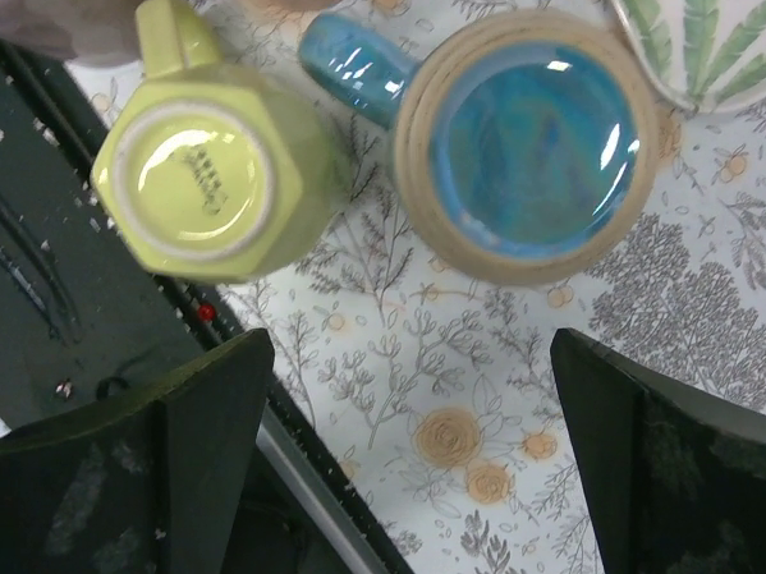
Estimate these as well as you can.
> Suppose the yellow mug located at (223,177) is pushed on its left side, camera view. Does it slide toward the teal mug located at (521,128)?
Yes.
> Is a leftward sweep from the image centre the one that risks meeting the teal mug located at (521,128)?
No.
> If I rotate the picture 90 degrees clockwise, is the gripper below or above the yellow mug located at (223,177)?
Below.
